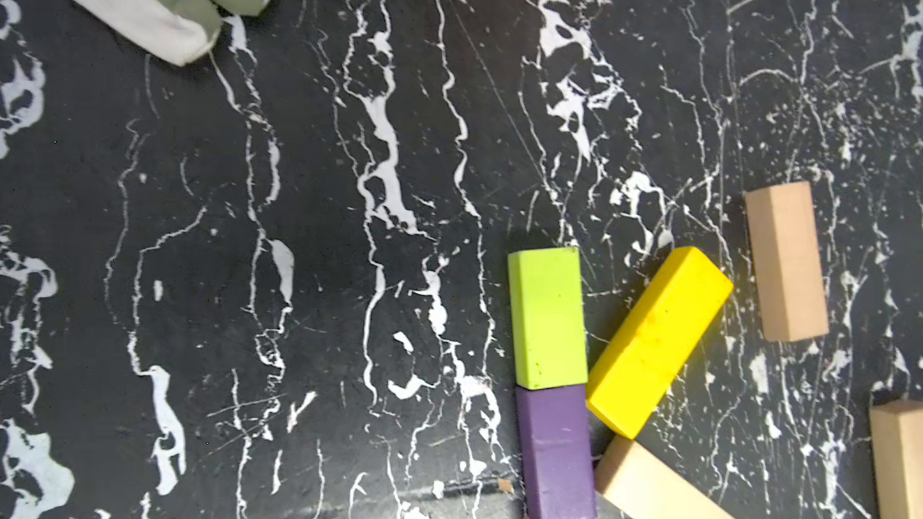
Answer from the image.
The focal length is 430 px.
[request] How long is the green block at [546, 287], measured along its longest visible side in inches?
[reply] It measures roughly 2.4 inches.
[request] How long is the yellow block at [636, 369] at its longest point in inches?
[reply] My estimate is 3.6 inches.
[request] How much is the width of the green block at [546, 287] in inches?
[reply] 1.3 inches, roughly.
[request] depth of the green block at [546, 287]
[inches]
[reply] 7.8 inches or so.
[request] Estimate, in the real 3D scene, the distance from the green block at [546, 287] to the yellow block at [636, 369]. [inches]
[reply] Roughly 2.3 inches.
